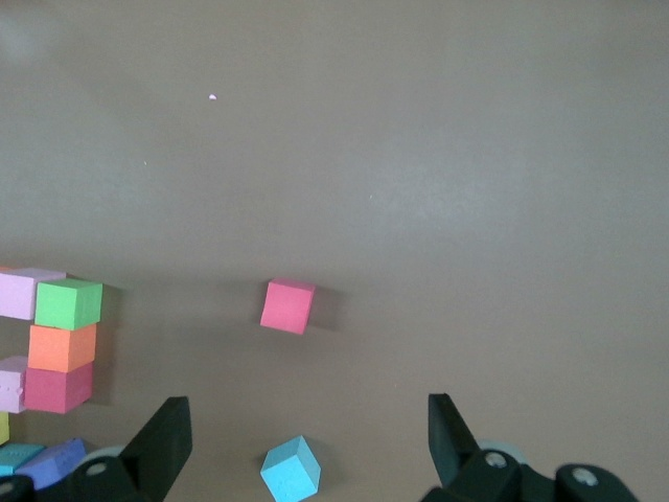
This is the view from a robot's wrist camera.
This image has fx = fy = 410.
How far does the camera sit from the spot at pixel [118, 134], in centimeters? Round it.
60 centimeters
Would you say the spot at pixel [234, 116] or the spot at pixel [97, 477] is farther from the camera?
the spot at pixel [234, 116]
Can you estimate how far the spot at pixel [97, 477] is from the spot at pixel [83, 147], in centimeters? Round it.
64 centimeters
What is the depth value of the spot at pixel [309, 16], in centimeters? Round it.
57 centimeters
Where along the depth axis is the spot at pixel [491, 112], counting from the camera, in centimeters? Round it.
56 centimeters
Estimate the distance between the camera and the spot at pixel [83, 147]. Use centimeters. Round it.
60 centimeters
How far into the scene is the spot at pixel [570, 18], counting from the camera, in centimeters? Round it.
55 centimeters
